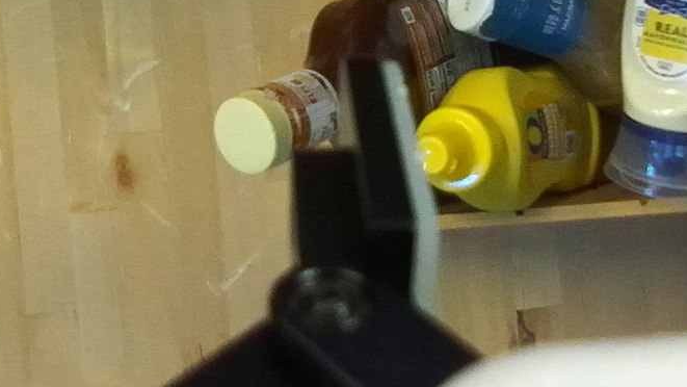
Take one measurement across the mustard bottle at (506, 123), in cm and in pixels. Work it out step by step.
Actual size: about 7.1 cm
Opposite edges: (492, 67), (527, 207)
Size in the image = sqrt((527 - 492)^2 + (207 - 67)^2) = 144 px
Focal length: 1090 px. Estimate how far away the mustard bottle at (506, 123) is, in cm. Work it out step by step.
Depth = focal length * actual size / size in the image = 1090 * 7.1 / 144 = 53.7 cm
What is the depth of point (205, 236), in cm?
62.3
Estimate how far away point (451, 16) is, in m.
0.554
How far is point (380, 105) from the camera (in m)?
0.152
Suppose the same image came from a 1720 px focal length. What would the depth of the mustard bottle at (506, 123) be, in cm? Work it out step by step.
Depth = focal length * actual size / size in the image = 1720 * 7.1 / 144 = 84.8 cm
